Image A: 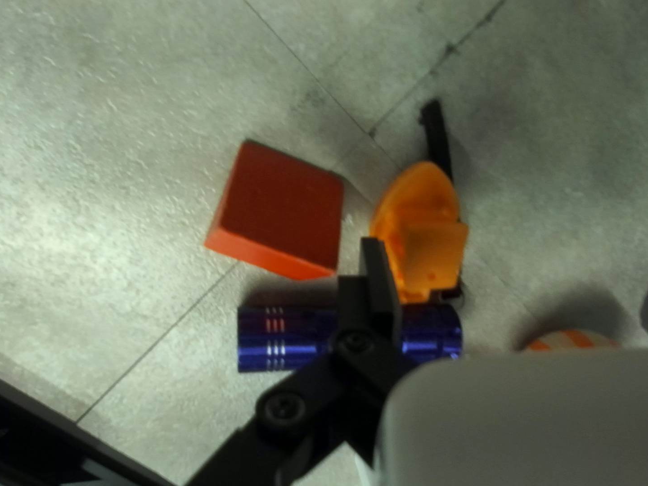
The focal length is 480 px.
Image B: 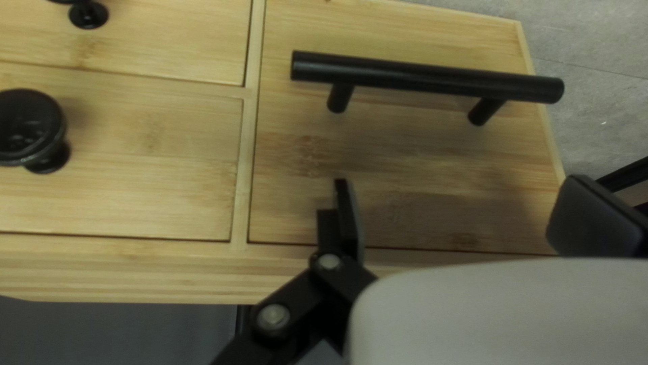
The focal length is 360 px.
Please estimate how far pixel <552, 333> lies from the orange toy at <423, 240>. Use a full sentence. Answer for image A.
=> Taking depth into account, pixel <552, 333> and the orange toy at <423, 240> are 4 in apart.
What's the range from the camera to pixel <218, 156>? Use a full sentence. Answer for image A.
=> Pixel <218, 156> is at a depth of 7 in.
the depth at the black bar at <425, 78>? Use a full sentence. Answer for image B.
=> Measured from the camera, the black bar at <425, 78> is 6 in away.
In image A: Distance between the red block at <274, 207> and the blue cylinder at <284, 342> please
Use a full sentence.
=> A straight line from the red block at <274, 207> to the blue cylinder at <284, 342> would be 2 in long.
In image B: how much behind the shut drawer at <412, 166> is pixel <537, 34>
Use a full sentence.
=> The difference in camera distance, pixel <537, 34> minus the shut drawer at <412, 166>, is 3 in.
